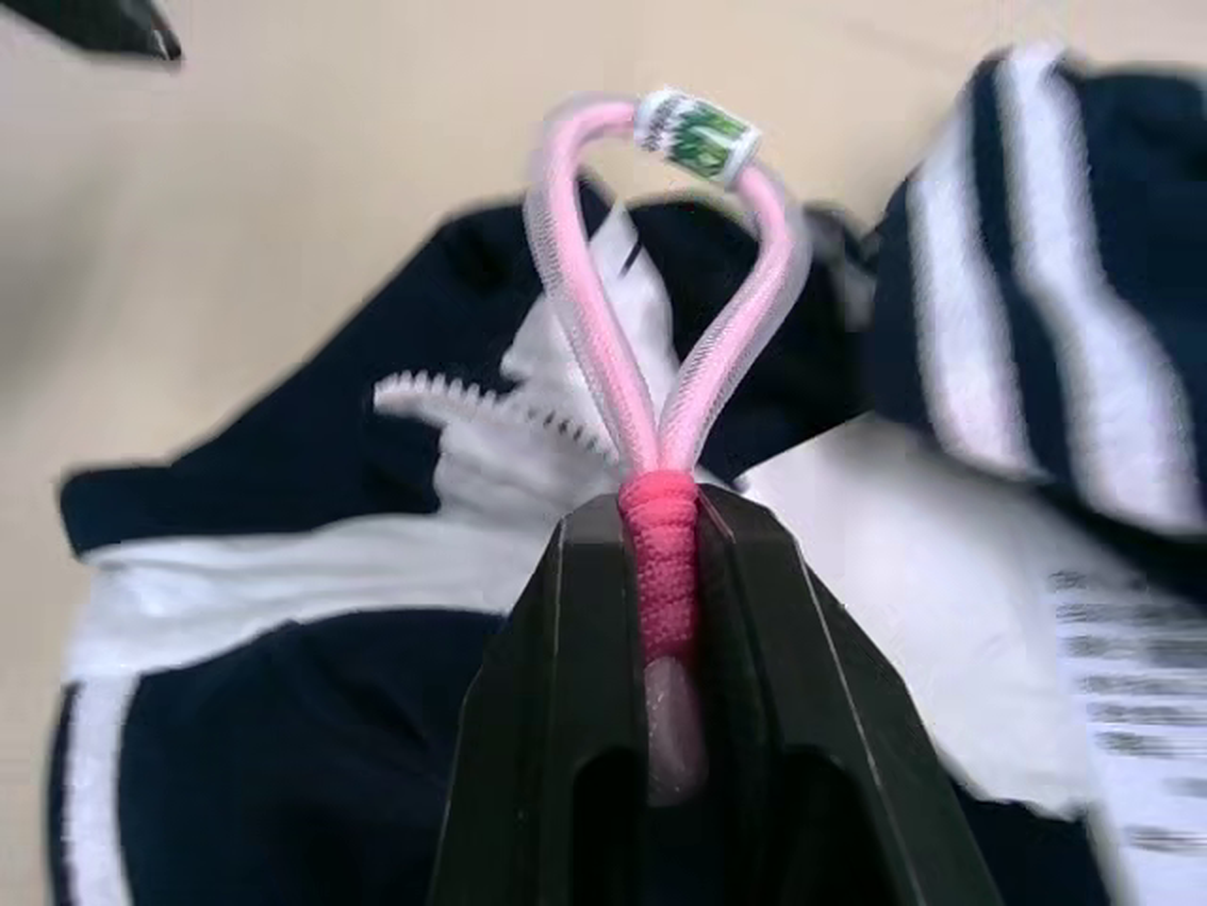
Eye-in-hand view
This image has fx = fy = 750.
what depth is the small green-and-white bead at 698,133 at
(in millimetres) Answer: Approximately 109mm.
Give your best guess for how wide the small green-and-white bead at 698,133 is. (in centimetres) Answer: Approximately 1.0cm.
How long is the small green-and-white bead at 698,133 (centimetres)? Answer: Approximately 1.9cm.
